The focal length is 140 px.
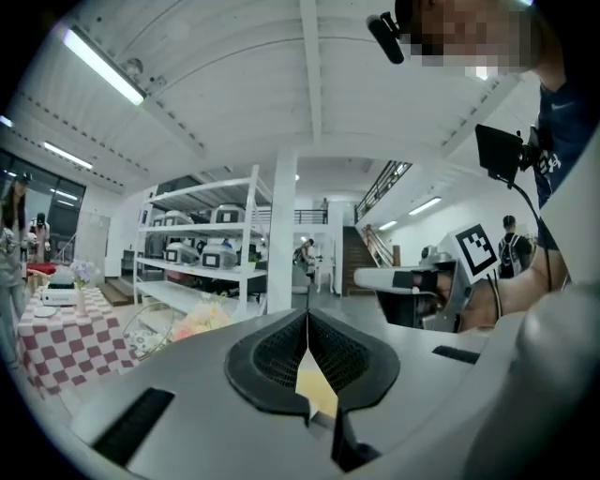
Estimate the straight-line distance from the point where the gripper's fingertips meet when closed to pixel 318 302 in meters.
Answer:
3.032

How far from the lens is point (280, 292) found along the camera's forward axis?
1.498 m

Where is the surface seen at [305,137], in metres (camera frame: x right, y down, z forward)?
(0.012, -1.443, 1.771)

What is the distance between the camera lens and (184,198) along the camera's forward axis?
1423 mm

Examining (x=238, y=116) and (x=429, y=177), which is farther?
(x=429, y=177)

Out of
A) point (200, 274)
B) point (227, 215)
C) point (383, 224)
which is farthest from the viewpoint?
point (383, 224)

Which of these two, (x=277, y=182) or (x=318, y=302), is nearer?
(x=277, y=182)

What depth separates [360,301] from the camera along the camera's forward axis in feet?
9.187

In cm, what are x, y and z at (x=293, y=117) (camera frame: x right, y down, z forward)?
(-13.4, -156.0, 150.1)

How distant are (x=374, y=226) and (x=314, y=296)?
13.482ft

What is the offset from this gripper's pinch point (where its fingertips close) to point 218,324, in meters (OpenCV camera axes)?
(-0.190, 0.132, 0.138)

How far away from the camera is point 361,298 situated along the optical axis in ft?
9.776

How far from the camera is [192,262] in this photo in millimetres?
1450

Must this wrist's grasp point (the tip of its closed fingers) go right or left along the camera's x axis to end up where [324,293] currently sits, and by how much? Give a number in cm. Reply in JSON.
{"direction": "right", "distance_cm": 52.9}

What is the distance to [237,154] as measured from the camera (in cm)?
189.7

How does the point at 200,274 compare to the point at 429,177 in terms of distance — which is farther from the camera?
the point at 429,177

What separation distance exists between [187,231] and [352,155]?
2324 mm

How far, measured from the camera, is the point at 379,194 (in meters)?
4.564

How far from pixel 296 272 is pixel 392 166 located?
3986mm

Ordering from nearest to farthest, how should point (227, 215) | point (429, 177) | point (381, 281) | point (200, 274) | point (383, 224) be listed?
point (381, 281), point (200, 274), point (227, 215), point (429, 177), point (383, 224)

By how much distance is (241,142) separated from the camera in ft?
6.162

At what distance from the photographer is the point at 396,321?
168mm

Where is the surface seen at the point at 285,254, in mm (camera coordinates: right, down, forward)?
(-210, 182, 1567)

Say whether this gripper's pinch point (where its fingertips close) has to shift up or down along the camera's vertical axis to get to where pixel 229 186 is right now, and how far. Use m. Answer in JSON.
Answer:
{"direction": "up", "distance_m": 0.567}

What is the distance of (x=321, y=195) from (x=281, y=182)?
234.79 inches

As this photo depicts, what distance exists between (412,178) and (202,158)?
4199mm

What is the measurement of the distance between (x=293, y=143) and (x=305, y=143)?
0.516ft
